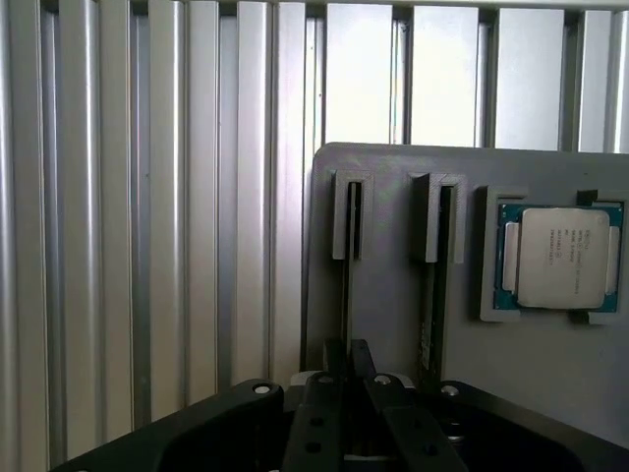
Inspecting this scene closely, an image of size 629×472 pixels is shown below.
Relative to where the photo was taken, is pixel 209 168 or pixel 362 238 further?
pixel 209 168

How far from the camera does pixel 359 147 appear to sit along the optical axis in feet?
0.566

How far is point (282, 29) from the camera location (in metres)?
0.175

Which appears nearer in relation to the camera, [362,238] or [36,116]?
[362,238]

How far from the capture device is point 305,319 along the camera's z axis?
18.0 centimetres

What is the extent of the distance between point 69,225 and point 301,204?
0.355 ft

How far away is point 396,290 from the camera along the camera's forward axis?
0.174 m

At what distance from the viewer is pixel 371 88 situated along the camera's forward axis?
0.578 feet

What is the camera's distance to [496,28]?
17.7cm

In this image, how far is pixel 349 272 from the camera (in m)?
0.156

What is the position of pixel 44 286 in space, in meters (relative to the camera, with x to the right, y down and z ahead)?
(-0.125, 0.021, 0.179)

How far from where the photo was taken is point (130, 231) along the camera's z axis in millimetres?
179

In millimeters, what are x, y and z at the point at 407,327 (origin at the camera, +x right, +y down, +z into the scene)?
(42, 39, 174)

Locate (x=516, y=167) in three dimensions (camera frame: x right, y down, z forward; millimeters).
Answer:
(91, -33, 172)

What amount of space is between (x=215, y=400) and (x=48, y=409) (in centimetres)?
13.7

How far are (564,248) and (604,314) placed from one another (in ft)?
0.117

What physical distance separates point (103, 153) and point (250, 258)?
3.27 inches

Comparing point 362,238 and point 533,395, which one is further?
point 533,395

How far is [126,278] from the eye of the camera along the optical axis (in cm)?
17.9

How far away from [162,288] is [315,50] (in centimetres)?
13.1

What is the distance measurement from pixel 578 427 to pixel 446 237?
11.6 centimetres
